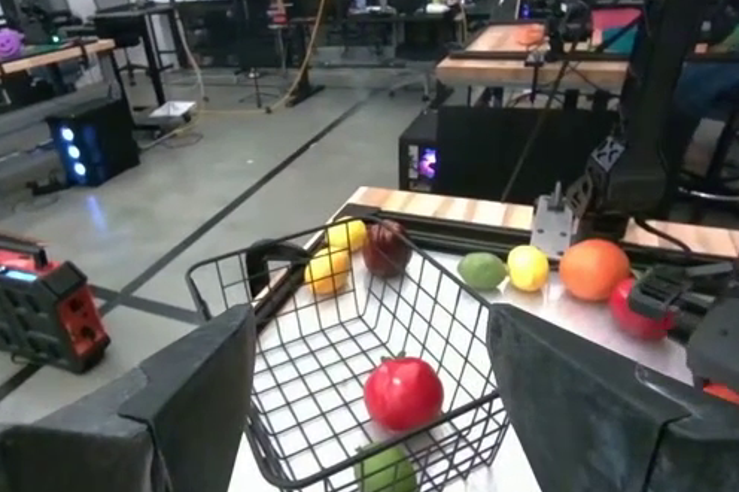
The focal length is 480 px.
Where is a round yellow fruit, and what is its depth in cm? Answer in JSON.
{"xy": [528, 264], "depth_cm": 59.6}
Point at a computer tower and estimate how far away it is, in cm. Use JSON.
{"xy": [91, 128], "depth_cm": 323.0}
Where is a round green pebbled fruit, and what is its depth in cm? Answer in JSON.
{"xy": [481, 269], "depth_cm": 60.8}
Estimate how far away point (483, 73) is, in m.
1.83
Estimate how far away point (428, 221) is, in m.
0.76
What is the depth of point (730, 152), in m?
2.77
